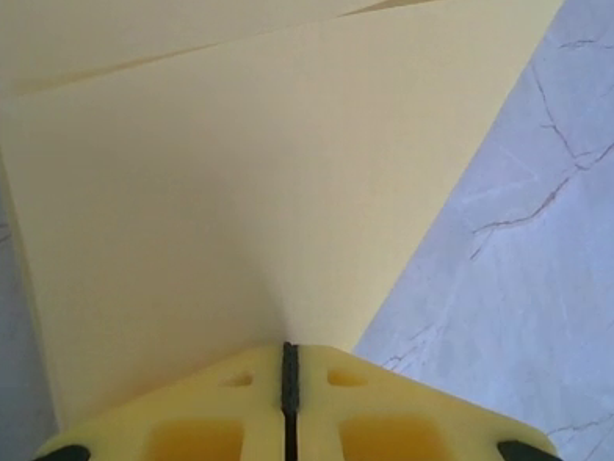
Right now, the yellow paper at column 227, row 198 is 3 centimeters from the gripper tips.
